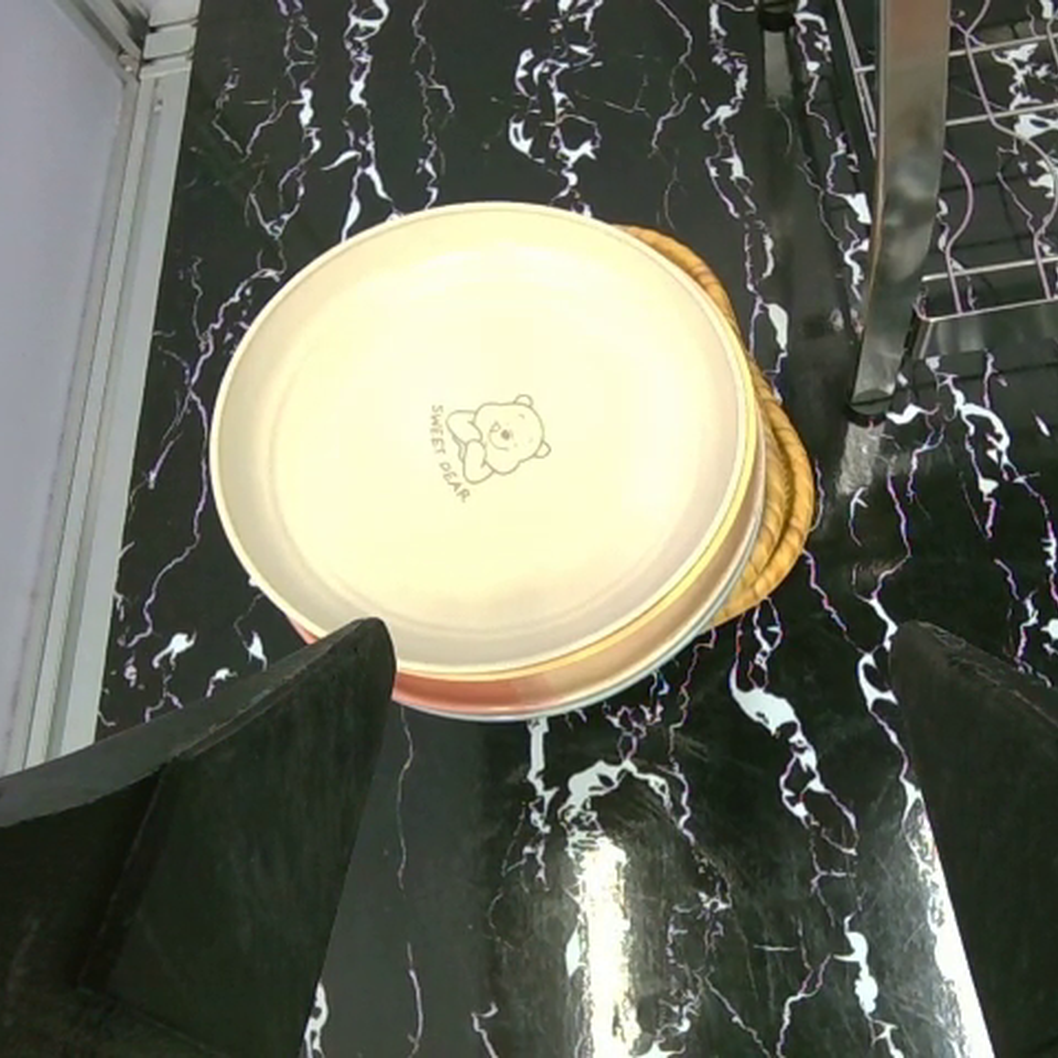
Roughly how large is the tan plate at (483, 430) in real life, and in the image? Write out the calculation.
True size ≈ 19.7 cm
Edge pixels: (268, 596), (688, 281)
Size in pixels = √((688 - 268)² + (596 - 281)²) = 525 px
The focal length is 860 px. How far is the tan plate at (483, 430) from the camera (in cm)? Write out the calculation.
Depth = focal length × true size / size in pixels = 860 × 19.7 / 525 = 32.3 cm
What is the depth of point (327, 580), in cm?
30.9
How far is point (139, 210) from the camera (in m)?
0.523
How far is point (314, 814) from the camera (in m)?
0.115
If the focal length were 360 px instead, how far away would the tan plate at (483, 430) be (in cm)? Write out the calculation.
Depth = focal length × true size / size in pixels = 360 × 19.7 / 525 = 13.5 cm
